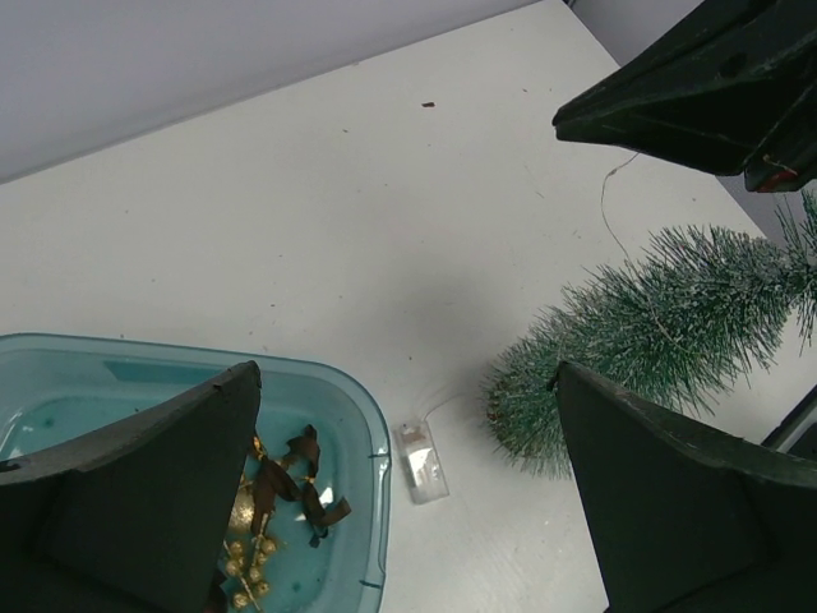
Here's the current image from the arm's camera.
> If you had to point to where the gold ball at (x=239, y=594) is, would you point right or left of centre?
Left
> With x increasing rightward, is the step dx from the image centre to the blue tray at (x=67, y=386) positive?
No
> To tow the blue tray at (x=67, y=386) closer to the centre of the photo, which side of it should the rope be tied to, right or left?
Right
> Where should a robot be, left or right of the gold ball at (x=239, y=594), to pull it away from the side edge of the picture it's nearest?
Right
